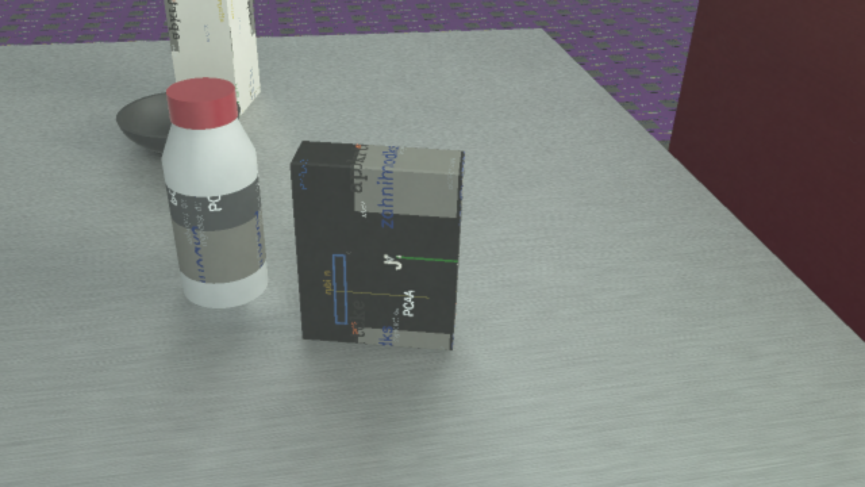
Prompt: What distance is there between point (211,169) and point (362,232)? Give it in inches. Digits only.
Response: 3

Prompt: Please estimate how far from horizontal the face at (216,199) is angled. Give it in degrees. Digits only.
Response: 89

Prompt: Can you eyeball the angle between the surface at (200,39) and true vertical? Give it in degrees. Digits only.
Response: 0

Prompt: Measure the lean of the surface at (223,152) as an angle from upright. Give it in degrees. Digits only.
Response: 22

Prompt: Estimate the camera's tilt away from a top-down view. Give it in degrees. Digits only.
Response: 58

